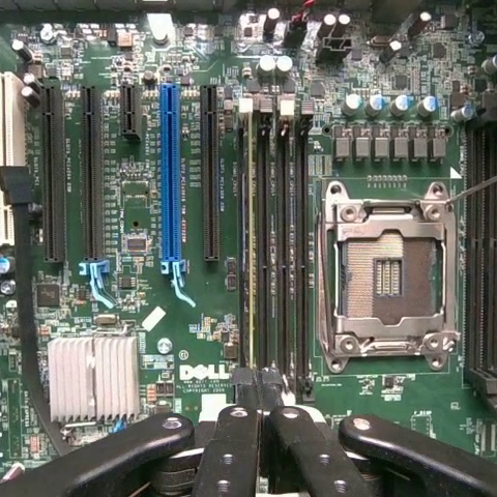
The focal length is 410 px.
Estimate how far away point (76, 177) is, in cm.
21.5
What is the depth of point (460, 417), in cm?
22.6
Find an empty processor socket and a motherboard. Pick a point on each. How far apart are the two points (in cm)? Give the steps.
Empty processor socket: pixel (385, 275), depth ≈ 21.9 cm
Motherboard: pixel (138, 206), depth ≈ 21.7 cm
Gap in the image plane ≈ 13.8 cm
Depth gap = 21.9 - 21.7 = 0.2 cm
Distance = √(gap in the image plane² + depth gap²) = √(13.8² + 0.2²) = 13.8 cm
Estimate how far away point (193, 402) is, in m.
0.220
